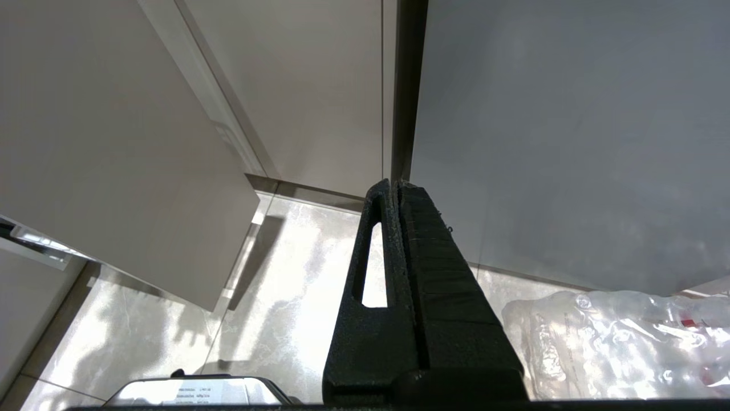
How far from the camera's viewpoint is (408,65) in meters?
0.55

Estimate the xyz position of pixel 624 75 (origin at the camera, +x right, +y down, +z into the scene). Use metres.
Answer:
(0.244, -0.125, 0.348)

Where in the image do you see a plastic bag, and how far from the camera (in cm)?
[616, 337], 70.7 cm

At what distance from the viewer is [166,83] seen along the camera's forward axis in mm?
560

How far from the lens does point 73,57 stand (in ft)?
1.36

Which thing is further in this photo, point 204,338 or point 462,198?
point 204,338

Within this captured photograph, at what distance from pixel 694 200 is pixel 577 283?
387 mm

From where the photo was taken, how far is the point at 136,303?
92.0 cm

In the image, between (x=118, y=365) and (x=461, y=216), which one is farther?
(x=118, y=365)

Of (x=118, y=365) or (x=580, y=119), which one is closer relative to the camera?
(x=580, y=119)

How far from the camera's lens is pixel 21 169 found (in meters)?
0.39

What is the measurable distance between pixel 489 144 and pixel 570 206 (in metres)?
0.18

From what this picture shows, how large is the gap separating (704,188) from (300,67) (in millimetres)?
566

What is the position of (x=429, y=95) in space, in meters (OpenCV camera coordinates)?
(0.075, -0.136, 0.450)

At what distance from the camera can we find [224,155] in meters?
0.76

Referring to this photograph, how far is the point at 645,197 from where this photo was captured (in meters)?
0.49

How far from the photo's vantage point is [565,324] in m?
0.76

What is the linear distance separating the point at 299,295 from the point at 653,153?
0.75 m
